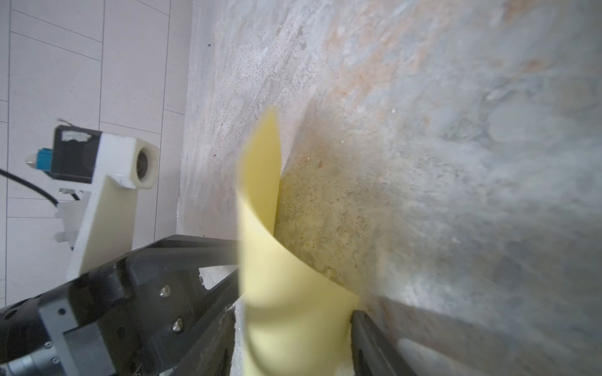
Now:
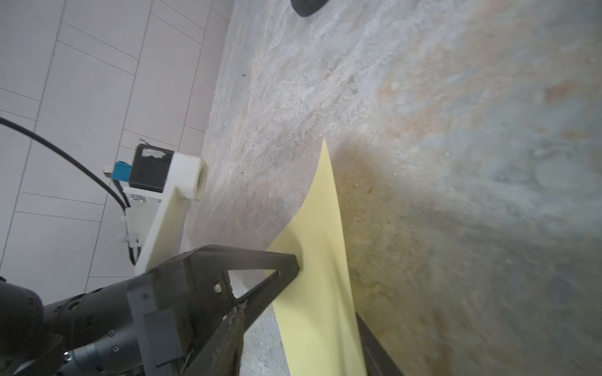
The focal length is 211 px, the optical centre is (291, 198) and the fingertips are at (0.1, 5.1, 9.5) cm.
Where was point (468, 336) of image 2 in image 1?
[412, 328]
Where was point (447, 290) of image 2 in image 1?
[392, 276]
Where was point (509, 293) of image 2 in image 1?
[455, 278]
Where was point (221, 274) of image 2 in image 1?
[176, 273]
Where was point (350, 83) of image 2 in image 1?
[299, 37]
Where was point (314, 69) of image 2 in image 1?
[267, 25]
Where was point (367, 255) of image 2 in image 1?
[319, 238]
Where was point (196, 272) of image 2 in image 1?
[135, 275]
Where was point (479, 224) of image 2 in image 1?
[425, 196]
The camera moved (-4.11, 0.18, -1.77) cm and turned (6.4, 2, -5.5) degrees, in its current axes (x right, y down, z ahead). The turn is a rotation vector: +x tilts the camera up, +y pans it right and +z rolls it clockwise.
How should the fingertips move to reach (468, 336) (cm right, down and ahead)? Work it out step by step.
In image 1: (412, 328)
Lens distortion: small
Without the rotation = (412, 328) rotated by (-6.4, -2, 5.5) degrees = (397, 372)
Disparity in x = 397 - 468 = -71 px
Pixels from centre = 397 - 291 = 106 px
Depth = (focal length * move right - pixels from centre * move ahead) / disparity = (211 * (-4.11) - 106 * (-1.77)) / (-71) = (-867.21 - (-187.62)) / (-71) = -679.59 / (-71) = 9.6 cm
Right of the camera ~ 8.1 cm
Down from the camera ~ 5.8 cm
From the fingertips = (right, down, depth) - fingertips = (8.1, 5.8, 9.6) - (0.1, 5.1, 9.5) = (8.0, 0.7, 0.1) cm
Would closing now pinch that exact spot? no
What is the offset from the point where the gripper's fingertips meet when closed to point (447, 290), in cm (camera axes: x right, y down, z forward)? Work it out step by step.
In image 1: (392, 276)
Lens distortion: small
Without the rotation = (392, 276) rotated by (-6.4, -2, 5.5) degrees = (379, 312)
Disparity in x = 379 - 447 = -68 px
Pixels from centre = 379 - 291 = 88 px
Depth = (focal length * move right - pixels from centre * move ahead) / disparity = (211 * (-4.11) - 88 * (-1.77)) / (-68) = (-867.21 - (-155.76)) / (-68) = -711.45 / (-68) = 10.5 cm
Right of the camera ~ 7.8 cm
Down from the camera ~ 4.3 cm
From the fingertips = (right, down, depth) - fingertips = (7.8, 4.3, 10.5) - (0.1, 5.1, 9.5) = (7.7, -0.8, 1.0) cm
Would closing now pinch that exact spot? no
